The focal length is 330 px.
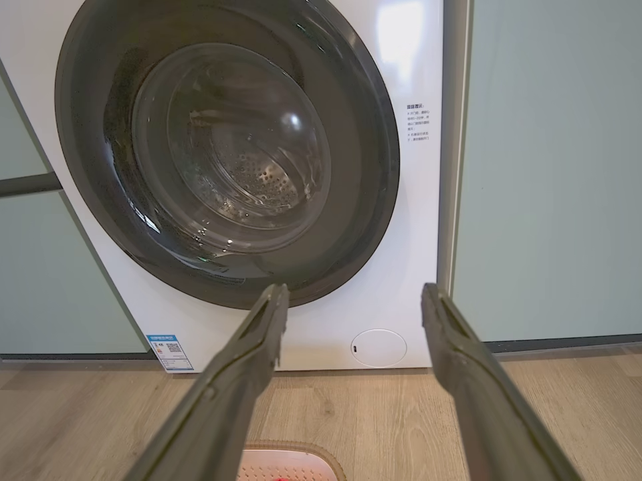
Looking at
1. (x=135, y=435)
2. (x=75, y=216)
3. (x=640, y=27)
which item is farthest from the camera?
(x=135, y=435)

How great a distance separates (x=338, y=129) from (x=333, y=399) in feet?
1.737

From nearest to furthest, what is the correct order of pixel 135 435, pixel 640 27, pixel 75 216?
1. pixel 640 27
2. pixel 75 216
3. pixel 135 435

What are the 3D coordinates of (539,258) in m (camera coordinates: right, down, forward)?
(0.382, 0.031, 0.546)

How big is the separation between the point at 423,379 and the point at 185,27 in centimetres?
73.8

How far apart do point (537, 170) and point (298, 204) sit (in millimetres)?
377

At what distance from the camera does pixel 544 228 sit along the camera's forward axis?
518 millimetres

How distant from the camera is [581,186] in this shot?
0.480 metres

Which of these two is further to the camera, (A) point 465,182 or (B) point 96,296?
(B) point 96,296

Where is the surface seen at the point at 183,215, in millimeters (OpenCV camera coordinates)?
(-232, -43, 579)

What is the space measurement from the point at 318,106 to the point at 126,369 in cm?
81.7

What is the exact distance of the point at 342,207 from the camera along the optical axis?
1.647 ft

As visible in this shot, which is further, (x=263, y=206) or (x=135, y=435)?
(x=135, y=435)

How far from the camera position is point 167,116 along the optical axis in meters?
0.508

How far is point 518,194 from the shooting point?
49.6cm

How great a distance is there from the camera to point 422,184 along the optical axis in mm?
492

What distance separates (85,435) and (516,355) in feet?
3.081

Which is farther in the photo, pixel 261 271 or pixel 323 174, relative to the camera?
pixel 261 271

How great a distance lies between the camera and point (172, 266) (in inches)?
23.22

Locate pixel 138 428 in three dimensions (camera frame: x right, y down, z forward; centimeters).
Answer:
(-37.6, 38.8, 70.3)

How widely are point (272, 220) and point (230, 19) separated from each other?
28.9 centimetres

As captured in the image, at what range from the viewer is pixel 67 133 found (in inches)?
19.38

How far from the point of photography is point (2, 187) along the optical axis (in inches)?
23.50
